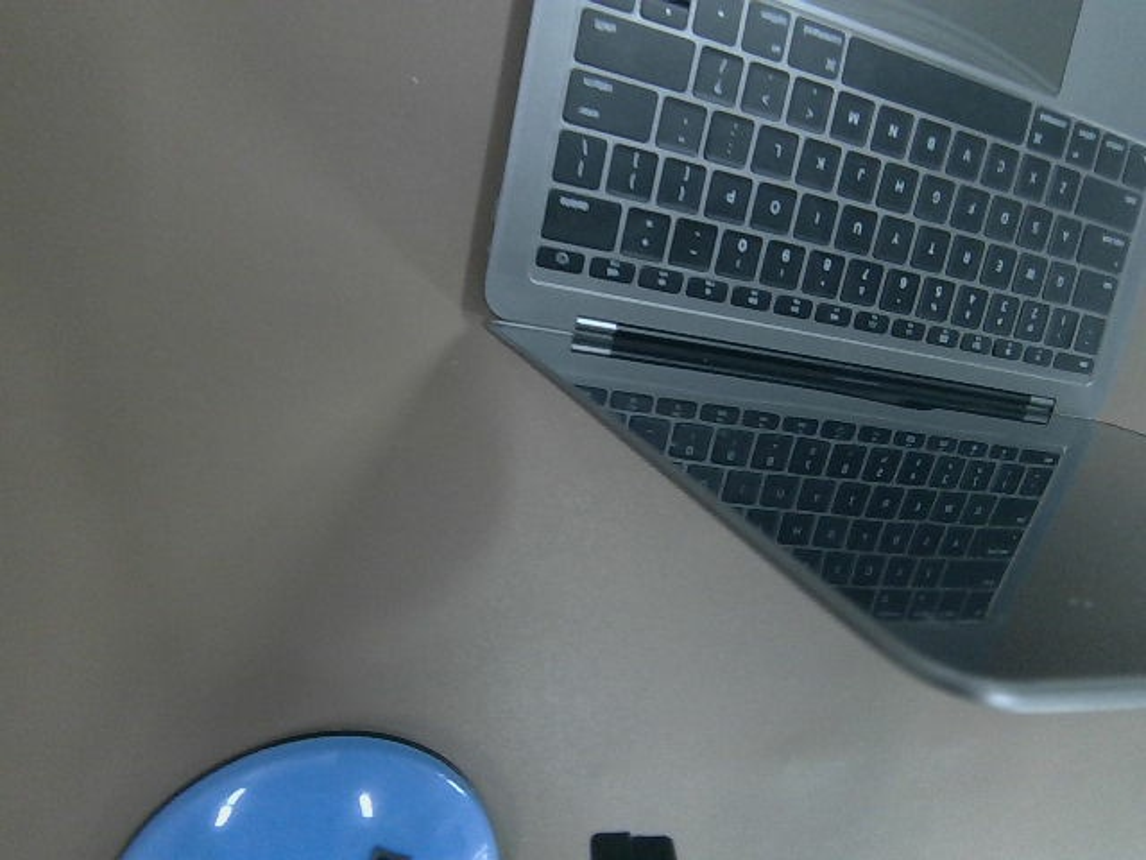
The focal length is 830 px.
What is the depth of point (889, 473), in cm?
19.8
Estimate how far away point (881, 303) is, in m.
0.32
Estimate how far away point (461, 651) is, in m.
0.31
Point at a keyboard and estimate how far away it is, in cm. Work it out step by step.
Location: (761, 162)
Opposite edges: (816, 329), (873, 41)
Size in pixels = √((873 - 816)² + (329 - 41)²) = 294 px
Actual size ≈ 10.3 cm
Depth = focal length × actual size / size in pixels = 830 × 10.3 / 294 = 29.1 cm
